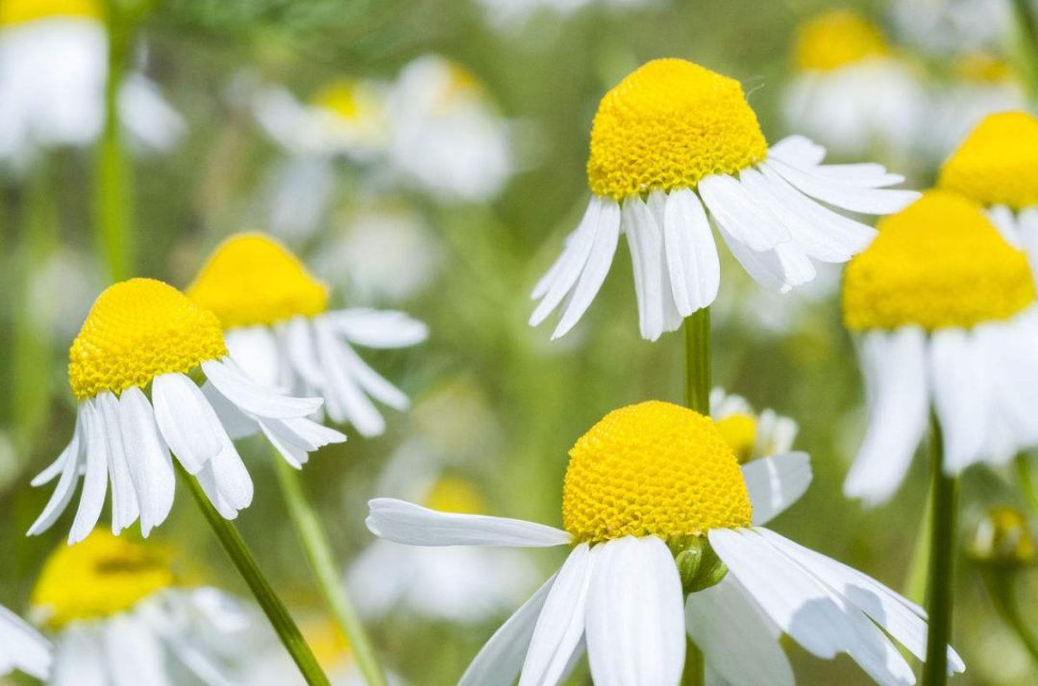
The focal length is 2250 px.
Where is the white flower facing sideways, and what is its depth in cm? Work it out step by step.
Pixel: (701, 178)
Edge pixels: (570, 233), (900, 178)
Size in the image = sqrt((900 - 570)^2 + (233 - 178)^2) = 335 px
True size: about 1.5 cm
Distance = focal length * true size / size in the image = 2250 * 1.5 / 335 = 10.1 cm
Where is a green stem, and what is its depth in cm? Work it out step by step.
Pixel: (258, 584)
Edge pixels: (174, 462), (322, 684)
Size in the image = sqrt((322 - 174)^2 + (684 - 462)^2) = 267 px
True size: about 1.1 cm
Distance = focal length * true size / size in the image = 2250 * 1.1 / 267 = 9.3 cm
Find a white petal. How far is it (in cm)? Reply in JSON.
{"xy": [455, 527], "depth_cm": 9.0}
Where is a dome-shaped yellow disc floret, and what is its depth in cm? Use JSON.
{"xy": [652, 477], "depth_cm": 8.9}
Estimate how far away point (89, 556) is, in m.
0.14
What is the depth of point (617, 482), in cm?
9.0
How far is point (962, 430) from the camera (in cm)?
8.3
